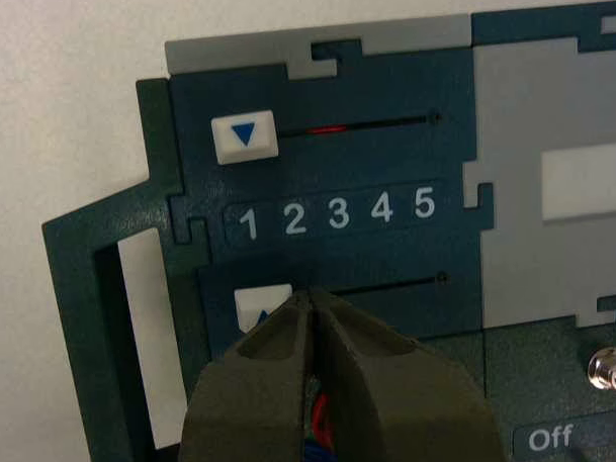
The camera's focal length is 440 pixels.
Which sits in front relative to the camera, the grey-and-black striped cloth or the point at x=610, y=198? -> Not in the image.
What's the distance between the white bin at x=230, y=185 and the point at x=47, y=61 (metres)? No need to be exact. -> Not visible.
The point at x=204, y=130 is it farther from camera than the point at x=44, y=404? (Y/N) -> N.
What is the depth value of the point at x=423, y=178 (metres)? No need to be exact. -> 0.15
